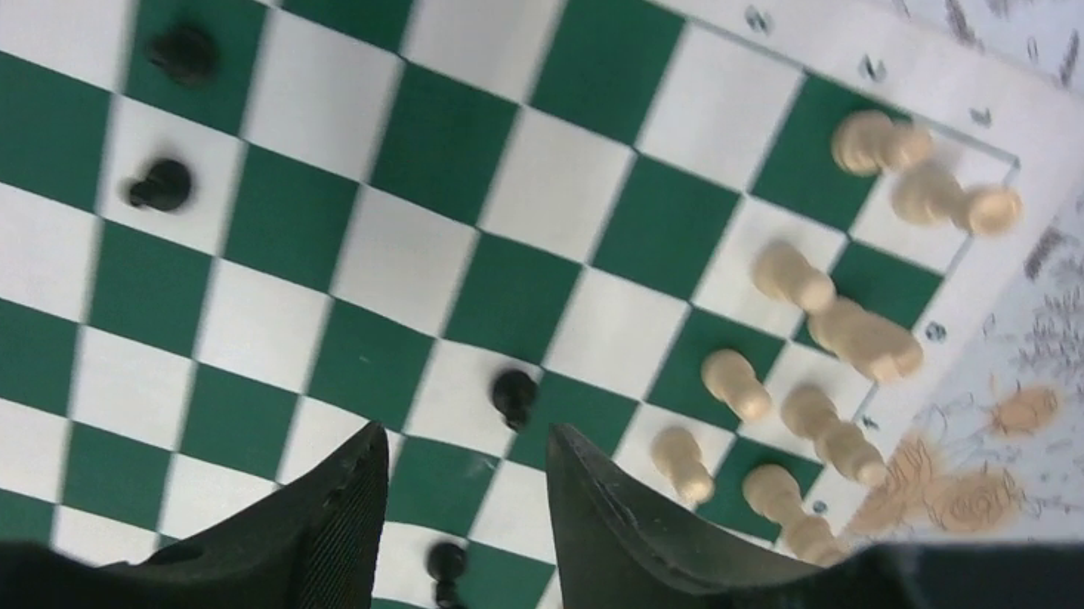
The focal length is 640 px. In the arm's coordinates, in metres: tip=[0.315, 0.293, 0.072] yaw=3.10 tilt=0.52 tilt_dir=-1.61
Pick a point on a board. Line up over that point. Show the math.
Board: at (503, 173)
Going straight down, the gripper lands at: (470, 345)
Gap right in the picture ≈ 0.010 m
Gap up in the picture ≈ 0.054 m
Picture right, in the arm's axes = (cos(yaw), sin(yaw)) = (cos(3.10), sin(3.10)) = (-0.999, 0.042)
Picture up, in the arm's axes = (-sin(yaw), cos(yaw)) = (-0.042, -0.999)
Move = gap right · picture right + gap up · picture up = 0.010 · (-0.999, 0.042) + 0.054 · (-0.042, -0.999) = (-0.012, -0.054) m
New position = tip + move = (0.315, 0.293) + (-0.012, -0.054) = (0.303, 0.239) m
Distance to move = √((-0.012)² + (-0.054)²) = 0.055 m
Lined up already (within 0.02 m)? 0.055 ≥ 0.02, so no
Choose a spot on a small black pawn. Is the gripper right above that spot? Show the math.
Small black pawn: at (158, 192)
Going straight down, the gripper lands at: (470, 345)
Gap right in the picture ≈ -0.087 m
Gap up in the picture ≈ 0.050 m
Picture right, in the arm's axes = (cos(yaw), sin(yaw)) = (cos(3.10), sin(3.10)) = (-0.999, 0.042)
Picture up, in the arm's axes = (-sin(yaw), cos(yaw)) = (-0.042, -0.999)
Move = gap right · picture right + gap up · picture up = -0.087 · (-0.999, 0.042) + 0.050 · (-0.042, -0.999) = (0.085, -0.054) m
New position = tip + move = (0.315, 0.293) + (0.085, -0.054) = (0.400, 0.239) m
Distance to move = √(0.085² + (-0.054)²) = 0.101 m
Lined up (within 0.02 m)? 0.101 ≥ 0.02, so no
